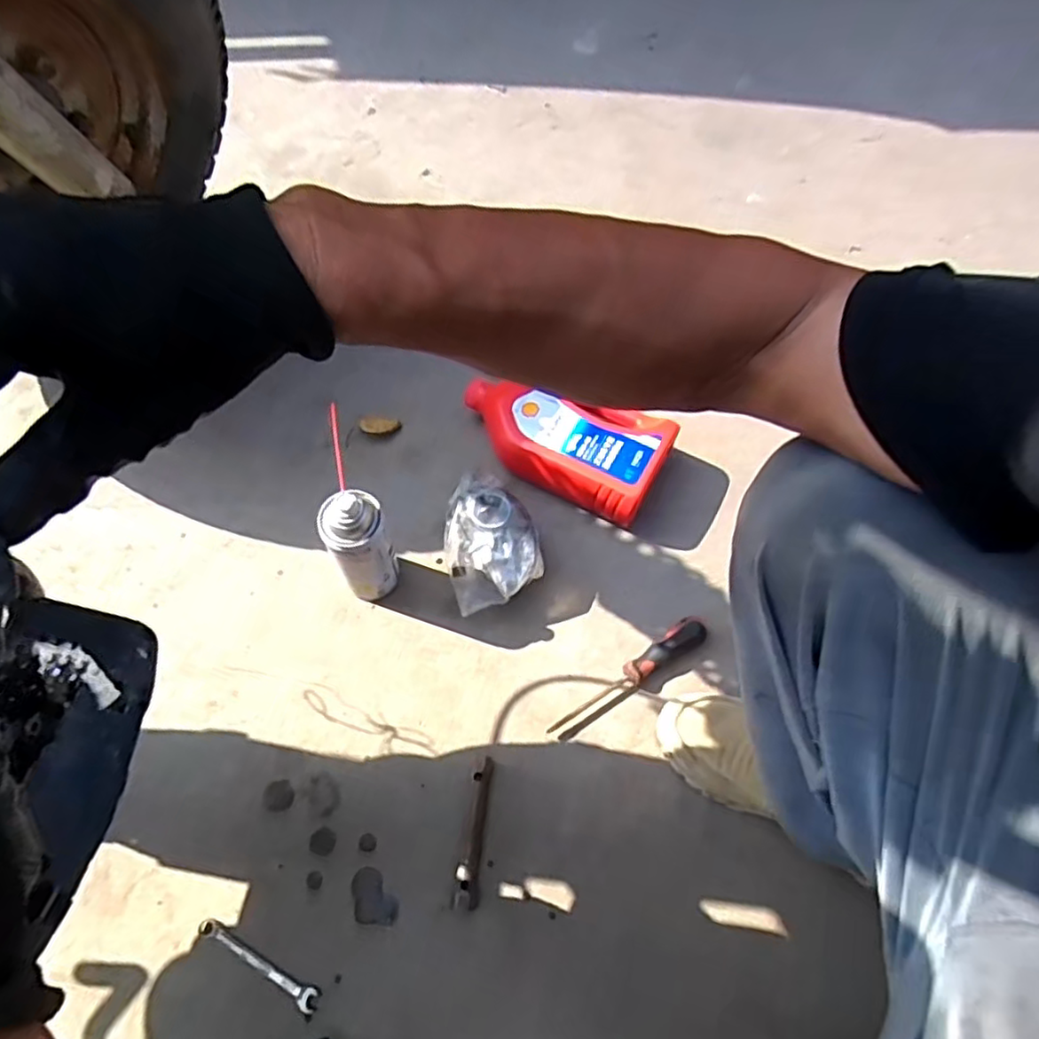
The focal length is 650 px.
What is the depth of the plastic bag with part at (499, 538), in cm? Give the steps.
Opposite edges: (489, 475), (489, 609)
Physical span parallel to the image plane ≈ 15.5 cm
Apparent span = 609 − 475 = 134 px
Distance = focal length × physical span ÷ apparent span = 650 × 15.5 ÷ 134 = 75.2 cm
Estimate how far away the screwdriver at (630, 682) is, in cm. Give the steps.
Opposite edges: (551, 736), (703, 622)
Physical span parallel to the image plane ≈ 20.7 cm
Apparent span = √((703 − 551)² + (736 − 622)²) = 190 px
Distance = focal length × physical span ÷ apparent span = 650 × 20.7 ÷ 190 = 70.8 cm
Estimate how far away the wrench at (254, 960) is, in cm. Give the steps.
Opposite edges: (206, 919), (317, 1007)
Physical span parallel to the image plane ≈ 13.3 cm
Apparent span = √((317 − 206)² + (1007 − 919)²) = 142 px
Distance = focal length × physical span ÷ apparent span = 650 × 13.3 ÷ 142 = 60.9 cm
